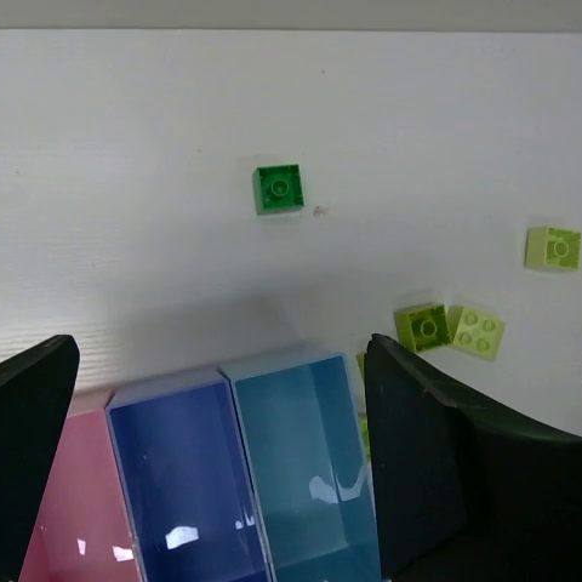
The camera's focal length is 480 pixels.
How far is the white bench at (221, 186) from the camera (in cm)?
37.2
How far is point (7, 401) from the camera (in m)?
0.104
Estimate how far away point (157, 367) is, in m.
0.353
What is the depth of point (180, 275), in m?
0.358
